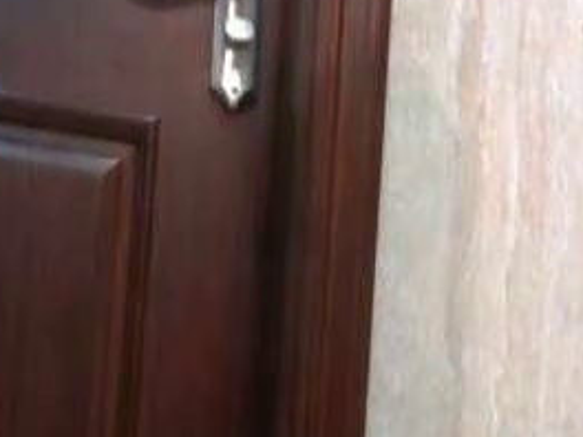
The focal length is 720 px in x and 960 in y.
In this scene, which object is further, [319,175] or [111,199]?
[111,199]

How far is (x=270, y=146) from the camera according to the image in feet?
2.368

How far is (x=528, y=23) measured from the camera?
695 millimetres

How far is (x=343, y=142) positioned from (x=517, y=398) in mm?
238

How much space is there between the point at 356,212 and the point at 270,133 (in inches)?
5.66

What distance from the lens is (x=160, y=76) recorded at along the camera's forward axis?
0.712m

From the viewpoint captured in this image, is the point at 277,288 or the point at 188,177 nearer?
the point at 277,288

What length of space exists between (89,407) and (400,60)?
37.2 centimetres

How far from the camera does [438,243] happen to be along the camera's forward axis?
0.650 metres

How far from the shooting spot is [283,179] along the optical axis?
67.9 cm

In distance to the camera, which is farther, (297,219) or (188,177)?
(188,177)

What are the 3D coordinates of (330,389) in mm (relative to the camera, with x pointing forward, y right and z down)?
(594, 32, 107)

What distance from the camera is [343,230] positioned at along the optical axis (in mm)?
612

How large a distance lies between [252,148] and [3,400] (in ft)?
0.968

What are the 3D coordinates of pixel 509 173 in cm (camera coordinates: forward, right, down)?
(67.3, 20.1, -3.0)

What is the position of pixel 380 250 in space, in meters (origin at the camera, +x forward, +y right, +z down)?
(0.637, 0.079, 0.022)

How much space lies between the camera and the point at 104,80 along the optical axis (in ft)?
2.297

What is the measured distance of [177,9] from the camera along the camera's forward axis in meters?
0.723

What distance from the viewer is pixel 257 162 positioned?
72.0 cm

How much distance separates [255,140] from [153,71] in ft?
0.355

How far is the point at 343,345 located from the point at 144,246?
213mm
